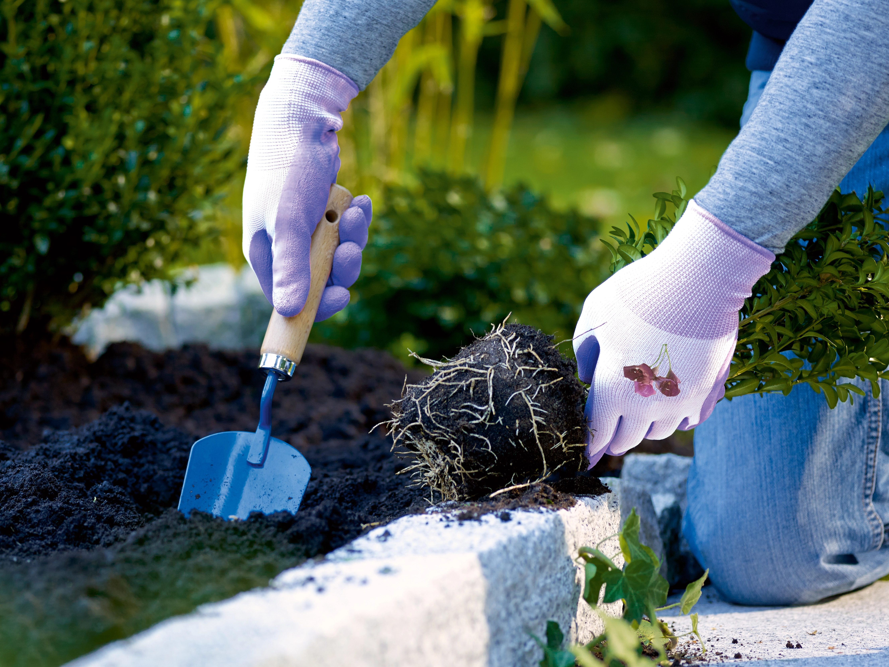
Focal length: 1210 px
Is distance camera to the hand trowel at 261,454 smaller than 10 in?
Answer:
No.
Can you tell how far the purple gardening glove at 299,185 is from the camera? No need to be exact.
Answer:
~81 cm.
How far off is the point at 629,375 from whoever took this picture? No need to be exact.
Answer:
~75 cm.
